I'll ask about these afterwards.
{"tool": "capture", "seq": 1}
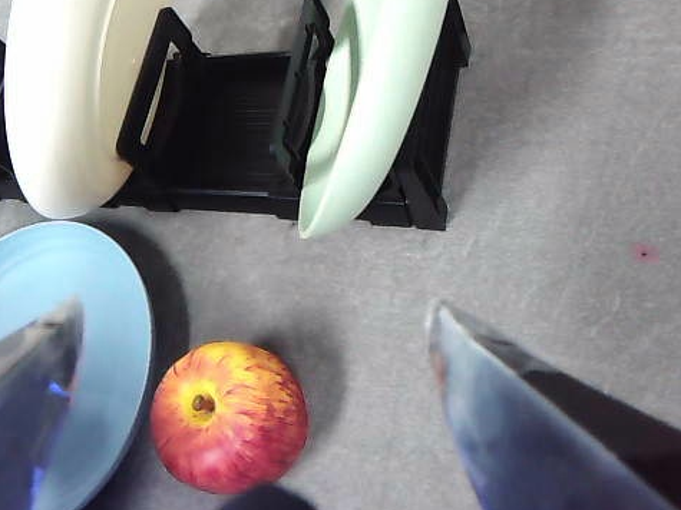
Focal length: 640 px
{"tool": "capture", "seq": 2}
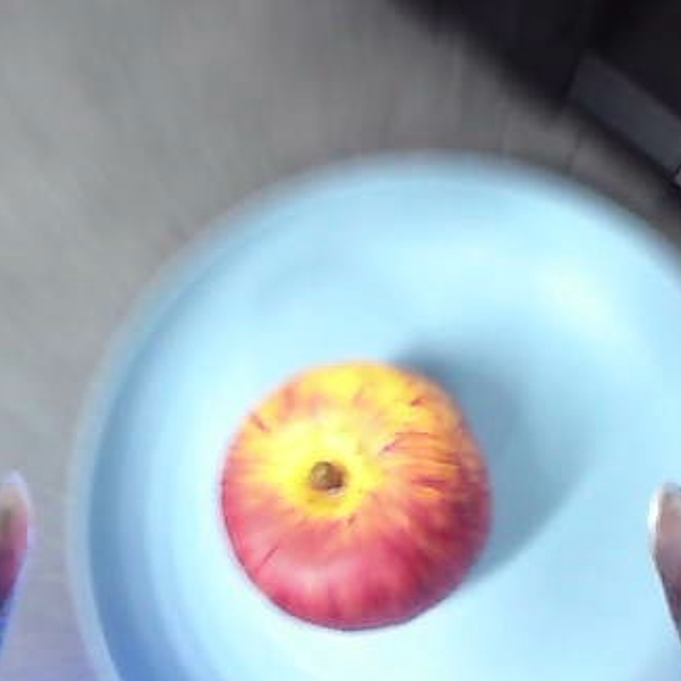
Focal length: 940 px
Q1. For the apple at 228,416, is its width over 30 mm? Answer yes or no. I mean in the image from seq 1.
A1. Yes.

